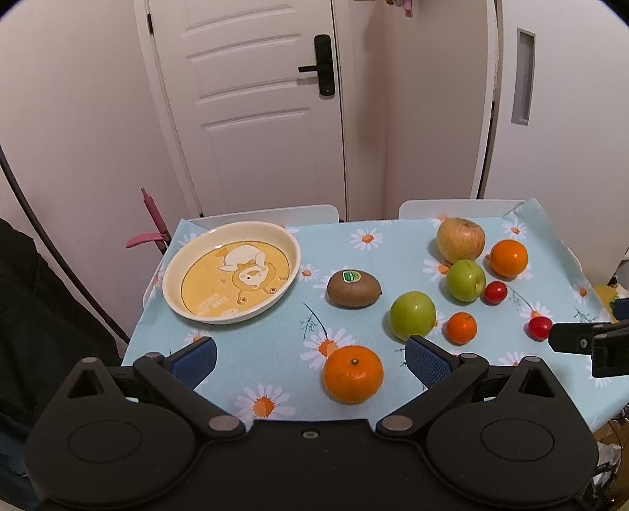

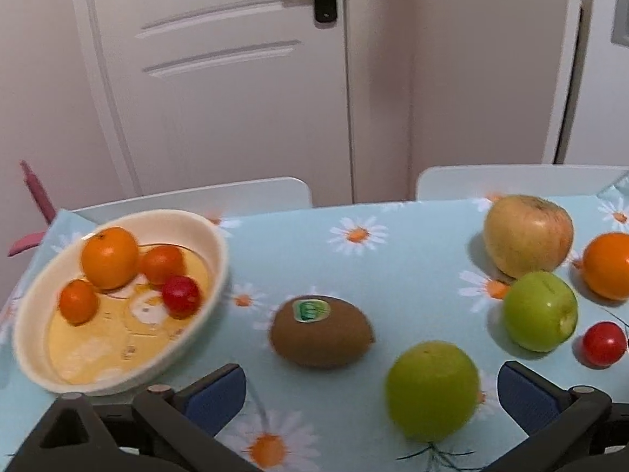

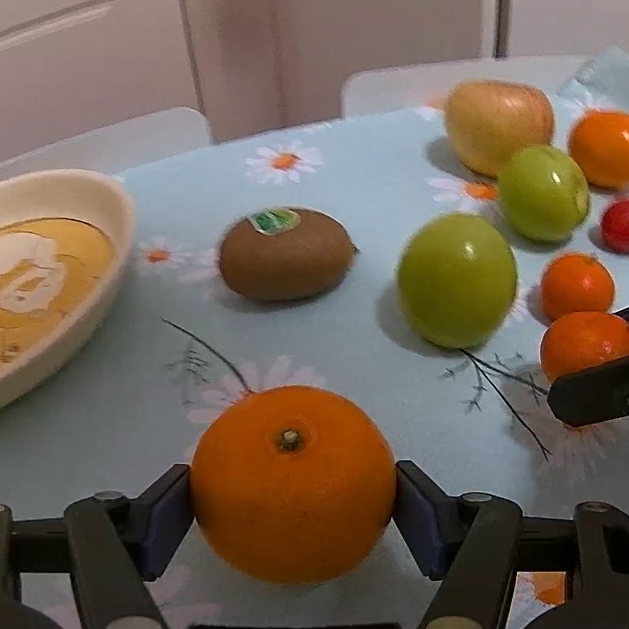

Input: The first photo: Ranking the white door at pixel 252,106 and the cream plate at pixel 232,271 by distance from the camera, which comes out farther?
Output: white door
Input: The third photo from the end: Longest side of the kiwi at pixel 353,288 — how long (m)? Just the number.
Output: 0.067
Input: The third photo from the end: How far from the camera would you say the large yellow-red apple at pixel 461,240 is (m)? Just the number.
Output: 0.357
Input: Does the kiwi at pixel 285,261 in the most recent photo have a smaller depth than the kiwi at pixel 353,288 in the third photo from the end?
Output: Yes
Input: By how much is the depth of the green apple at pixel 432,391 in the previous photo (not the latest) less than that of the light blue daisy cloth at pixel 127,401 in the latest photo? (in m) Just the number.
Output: 0.034
